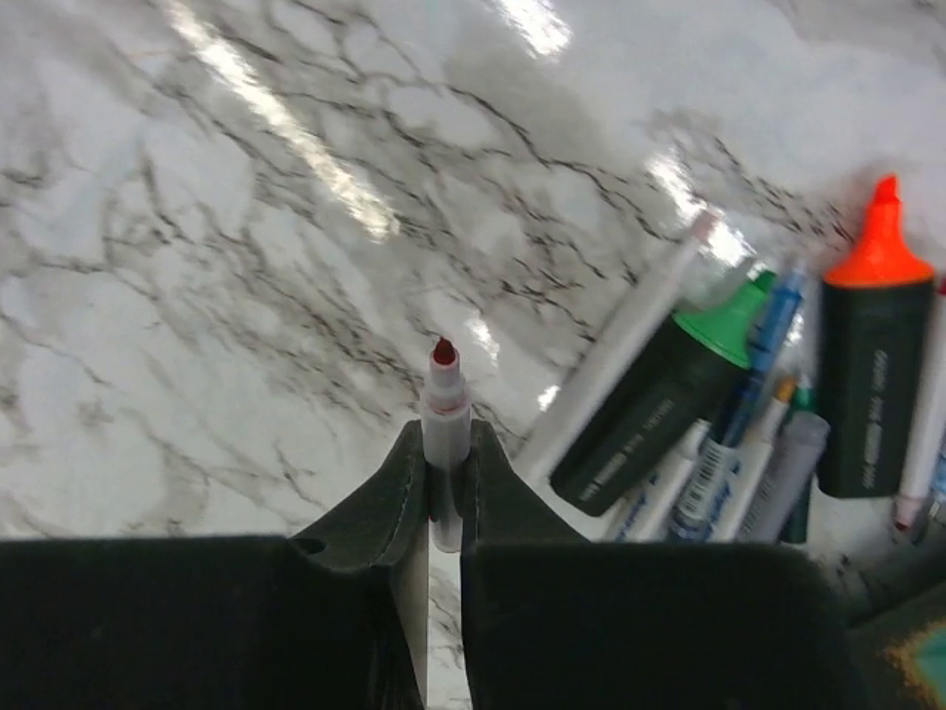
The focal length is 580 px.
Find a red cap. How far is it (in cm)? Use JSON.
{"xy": [881, 262], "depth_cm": 15.5}
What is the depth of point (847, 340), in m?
0.164
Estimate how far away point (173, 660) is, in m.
0.030
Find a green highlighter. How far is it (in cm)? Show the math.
Location: (695, 361)
Edges: (579, 508), (766, 272)
Span in pixels = √((766 − 579)² + (508 − 272)²) = 301 px
True span ≈ 9.7 cm
Depth = focal length × true span / span in pixels = 580 × 9.7 / 301 = 18.7 cm
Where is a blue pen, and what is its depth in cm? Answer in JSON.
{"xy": [691, 516], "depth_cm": 19.9}
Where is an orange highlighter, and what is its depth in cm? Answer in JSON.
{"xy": [878, 292], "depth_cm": 15.7}
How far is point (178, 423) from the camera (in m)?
0.234
